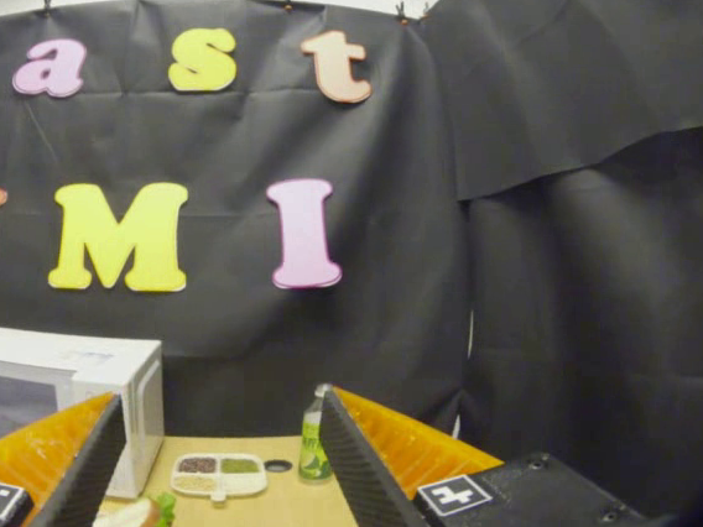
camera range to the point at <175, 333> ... 83.0 cm
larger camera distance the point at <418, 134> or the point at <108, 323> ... the point at <418, 134>
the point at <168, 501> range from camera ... 32.1 cm
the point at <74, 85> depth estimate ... 77.9 cm
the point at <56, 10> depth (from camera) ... 74.3 cm
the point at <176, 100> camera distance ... 88.9 cm
